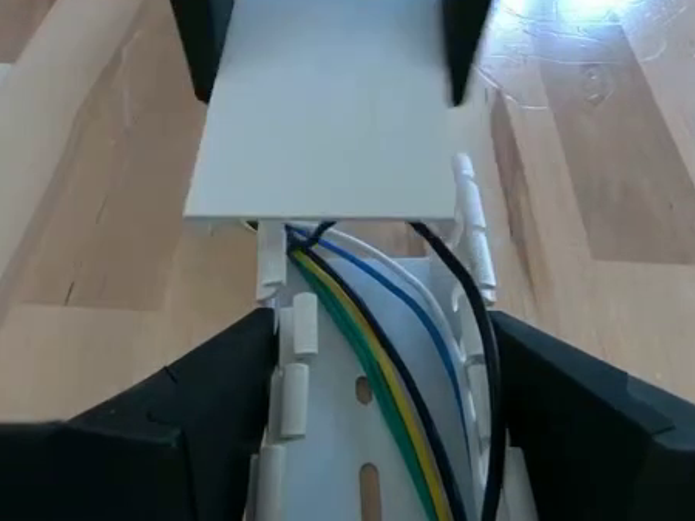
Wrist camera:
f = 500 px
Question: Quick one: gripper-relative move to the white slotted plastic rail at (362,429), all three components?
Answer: left 0 inches, then down 1 inch, then forward 0 inches

